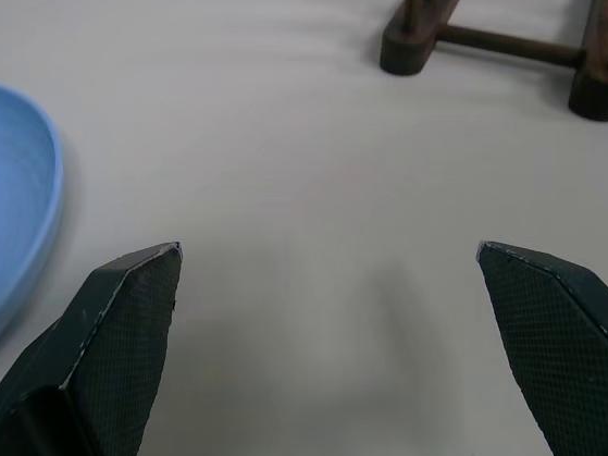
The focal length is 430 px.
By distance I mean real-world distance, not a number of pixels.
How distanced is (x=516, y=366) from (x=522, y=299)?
1.5cm

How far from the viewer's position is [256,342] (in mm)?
128

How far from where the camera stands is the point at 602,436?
0.065 m

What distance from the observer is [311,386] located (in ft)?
0.398

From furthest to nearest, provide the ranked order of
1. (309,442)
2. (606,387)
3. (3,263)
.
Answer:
(3,263)
(309,442)
(606,387)

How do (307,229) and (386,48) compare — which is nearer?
(307,229)

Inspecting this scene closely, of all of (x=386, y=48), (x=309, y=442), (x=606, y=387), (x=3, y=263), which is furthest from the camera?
(x=386, y=48)

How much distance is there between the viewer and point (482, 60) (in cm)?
22.4

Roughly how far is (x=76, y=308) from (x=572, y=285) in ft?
0.269

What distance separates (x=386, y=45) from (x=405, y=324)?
0.148 m

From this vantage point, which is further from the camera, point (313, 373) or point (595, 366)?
point (313, 373)

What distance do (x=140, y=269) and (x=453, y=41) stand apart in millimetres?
212

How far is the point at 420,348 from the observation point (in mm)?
127

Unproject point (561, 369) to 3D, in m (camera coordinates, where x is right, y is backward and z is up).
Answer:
(0.044, -0.074, -0.024)

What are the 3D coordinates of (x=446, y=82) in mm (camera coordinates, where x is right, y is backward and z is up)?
(71, -214, 73)

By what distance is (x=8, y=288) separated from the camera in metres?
0.132

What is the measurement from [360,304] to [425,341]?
0.075ft

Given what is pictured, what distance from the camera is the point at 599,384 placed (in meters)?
0.065

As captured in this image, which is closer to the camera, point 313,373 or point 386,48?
point 313,373

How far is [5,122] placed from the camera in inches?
7.43

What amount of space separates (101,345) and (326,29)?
0.232 m

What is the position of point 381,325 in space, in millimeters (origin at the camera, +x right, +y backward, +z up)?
(24, -134, -30)

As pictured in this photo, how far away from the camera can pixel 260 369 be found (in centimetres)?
12.2
